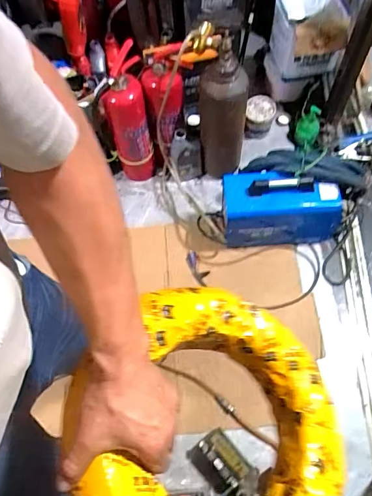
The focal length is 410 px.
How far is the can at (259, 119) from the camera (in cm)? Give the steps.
Edge pixels: (260, 94), (260, 138)
Physical span: about 16.7 cm
Span in the image = 138 - 94 = 44 px
Depth = focal length * physical span / span in the image = 410 * 16.7 / 44 = 155.6 cm
